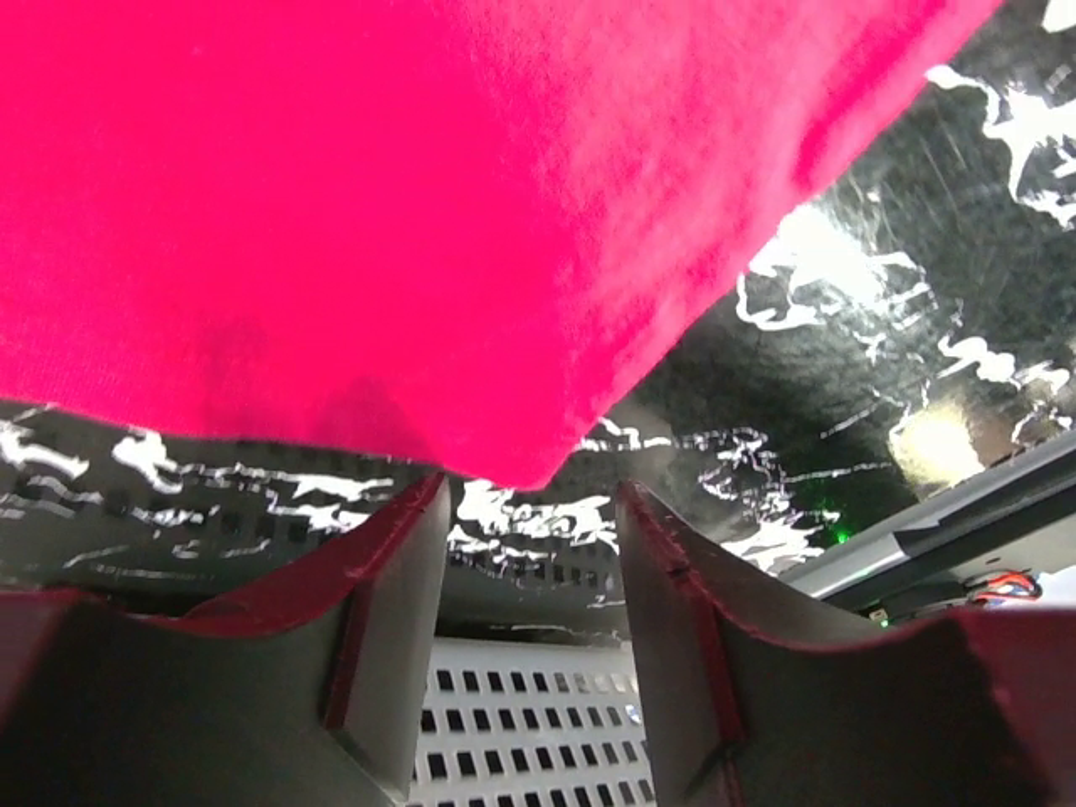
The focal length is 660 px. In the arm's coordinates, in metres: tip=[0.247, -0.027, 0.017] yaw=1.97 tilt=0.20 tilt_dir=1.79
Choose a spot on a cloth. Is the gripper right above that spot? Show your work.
Cloth: at (400, 227)
Spot straight below the gripper: (525, 464)
Error right in the picture: about -0.019 m
Error up in the picture: about 0.069 m
Picture right, in the arm's axes = (cos(yaw), sin(yaw)) = (cos(1.97), sin(1.97)) = (-0.389, 0.921)
Picture up, in the arm's axes = (-sin(yaw), cos(yaw)) = (-0.921, -0.389)
Move = error right * picture right + error up * picture up = -0.019 * (-0.389, 0.921) + 0.069 * (-0.921, -0.389) = (-0.056, -0.044) m
Target = tip + move = (0.247, -0.027) + (-0.056, -0.044) = (0.191, -0.071) m
Length of the move = sqrt((-0.056)^2 + (-0.044)^2) = 0.071 m
Lined up (within 0.02 m)? 0.071 >= 0.02, so no
